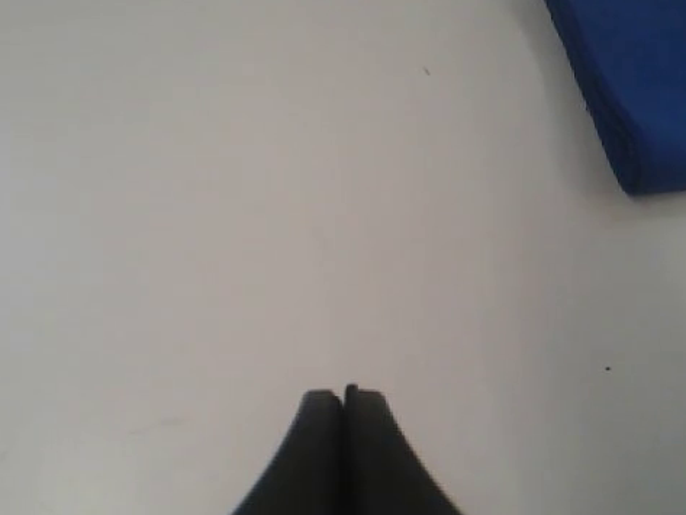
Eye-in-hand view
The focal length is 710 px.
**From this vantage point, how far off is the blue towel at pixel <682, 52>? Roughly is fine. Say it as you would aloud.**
Thirty-nine centimetres.

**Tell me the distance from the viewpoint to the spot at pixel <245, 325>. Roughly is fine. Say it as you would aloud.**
Thirty-four centimetres.

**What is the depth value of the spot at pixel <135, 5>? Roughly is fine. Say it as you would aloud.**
Forty-three centimetres.

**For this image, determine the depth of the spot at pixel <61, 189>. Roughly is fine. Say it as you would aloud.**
Thirty-seven centimetres.

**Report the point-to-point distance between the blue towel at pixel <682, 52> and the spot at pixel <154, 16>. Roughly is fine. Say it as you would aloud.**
Thirty centimetres.

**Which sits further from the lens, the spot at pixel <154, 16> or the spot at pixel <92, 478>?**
The spot at pixel <154, 16>.

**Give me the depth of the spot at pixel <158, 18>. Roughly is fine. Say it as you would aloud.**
Forty-three centimetres.

